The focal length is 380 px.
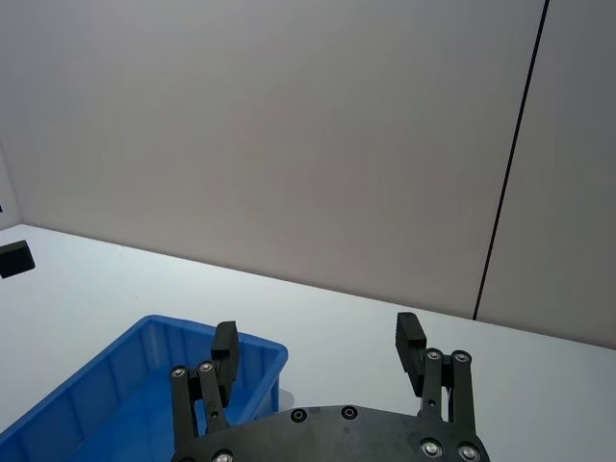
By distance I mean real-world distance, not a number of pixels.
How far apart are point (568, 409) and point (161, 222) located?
672mm

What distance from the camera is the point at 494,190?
490 millimetres

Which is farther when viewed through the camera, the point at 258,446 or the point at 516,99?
the point at 516,99

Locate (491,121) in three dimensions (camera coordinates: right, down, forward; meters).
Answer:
(0.230, -0.135, 0.465)

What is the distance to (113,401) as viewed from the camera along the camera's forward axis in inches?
15.31

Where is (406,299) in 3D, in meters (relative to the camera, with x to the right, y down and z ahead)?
(0.158, 0.107, 0.591)

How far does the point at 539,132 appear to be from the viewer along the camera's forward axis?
0.449 m

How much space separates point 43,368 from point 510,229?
61.8 centimetres

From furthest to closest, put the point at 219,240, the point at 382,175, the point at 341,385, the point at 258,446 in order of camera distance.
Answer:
the point at 219,240
the point at 382,175
the point at 341,385
the point at 258,446

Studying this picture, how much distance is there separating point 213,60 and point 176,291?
0.365 m

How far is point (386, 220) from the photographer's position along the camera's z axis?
0.559 metres

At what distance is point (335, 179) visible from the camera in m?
0.565

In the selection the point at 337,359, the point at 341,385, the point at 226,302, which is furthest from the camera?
the point at 226,302

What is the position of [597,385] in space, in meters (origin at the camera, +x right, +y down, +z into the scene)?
(0.347, 0.183, 0.447)

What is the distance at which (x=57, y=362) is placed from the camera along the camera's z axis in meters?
0.469

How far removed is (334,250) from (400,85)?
26.1cm

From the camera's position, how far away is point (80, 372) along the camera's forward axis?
0.352 meters

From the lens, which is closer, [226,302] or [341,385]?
[341,385]

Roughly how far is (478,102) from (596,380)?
36.6 centimetres

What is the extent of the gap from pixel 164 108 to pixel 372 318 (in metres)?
0.477

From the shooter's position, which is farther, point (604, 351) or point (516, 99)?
point (604, 351)

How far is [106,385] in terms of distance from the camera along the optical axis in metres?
0.379

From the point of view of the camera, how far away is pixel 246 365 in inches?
16.03
